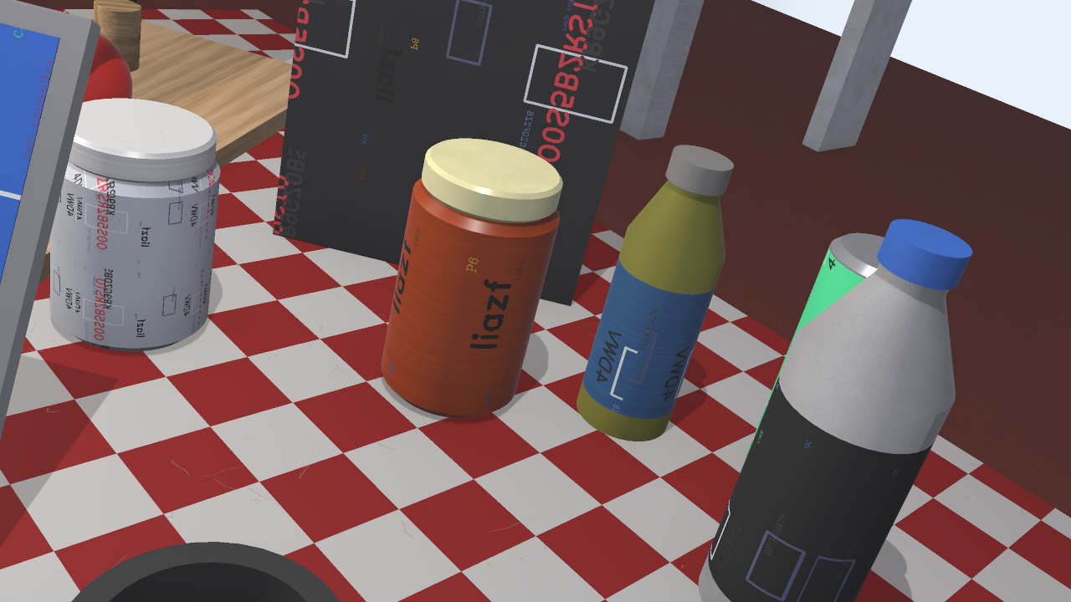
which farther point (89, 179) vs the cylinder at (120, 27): the cylinder at (120, 27)
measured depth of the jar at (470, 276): 49 cm
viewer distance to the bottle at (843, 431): 38 cm
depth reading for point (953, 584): 50 cm
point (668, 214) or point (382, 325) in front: point (668, 214)
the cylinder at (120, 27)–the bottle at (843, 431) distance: 63 cm
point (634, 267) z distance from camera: 51 cm
